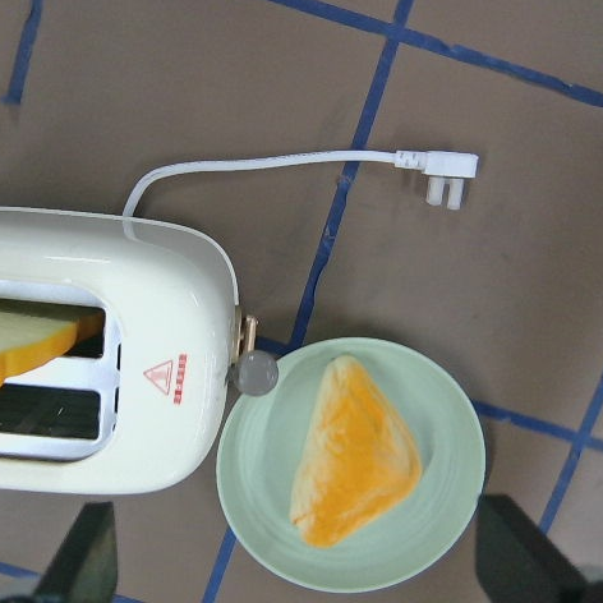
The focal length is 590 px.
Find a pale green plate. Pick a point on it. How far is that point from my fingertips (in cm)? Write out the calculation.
Where the fingertips would meet: at (292, 514), depth: about 16.0 cm
Pale green plate: at (400, 544), depth: about 45.8 cm
Forward = object depth - fingertip depth = 45.8 - 16.0 = 29.8 cm
Right of the fingertips: about 10.4 cm
Down from the fingertips: about 13.6 cm
Total distance = sqrt(forward^2 + right^2 + down^2) = sqrt(29.8^2 + 10.4^2 + 13.6^2) = 34.4 cm
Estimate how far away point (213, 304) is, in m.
0.288
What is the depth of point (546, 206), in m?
0.426
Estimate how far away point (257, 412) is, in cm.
44.2
